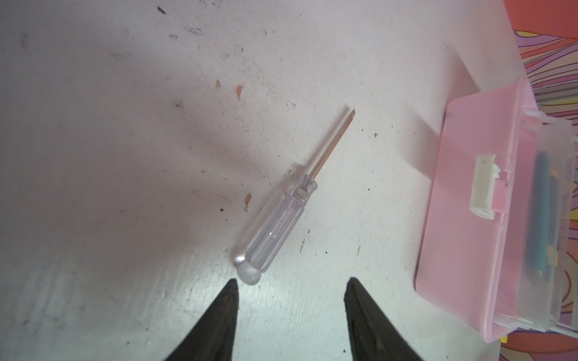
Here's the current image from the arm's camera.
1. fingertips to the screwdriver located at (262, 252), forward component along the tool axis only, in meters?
0.040 meters
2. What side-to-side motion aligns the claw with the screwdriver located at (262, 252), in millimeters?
left 18 millimeters
